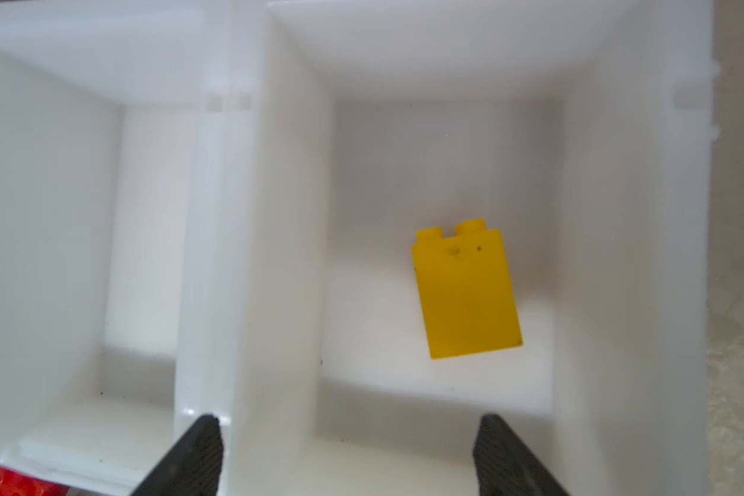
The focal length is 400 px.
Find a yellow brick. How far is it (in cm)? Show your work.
Location: (466, 294)
Opposite edges: (420, 297), (511, 280)
Size in pixels = √((511 - 420)² + (297 - 280)²) = 93 px
Real size ≈ 3.2 cm
Depth = focal length × real size / size in pixels = 400 × 3.2 / 93 = 13.8 cm
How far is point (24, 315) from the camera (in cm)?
17.0
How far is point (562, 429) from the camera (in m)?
0.15
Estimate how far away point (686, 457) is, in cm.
8.6
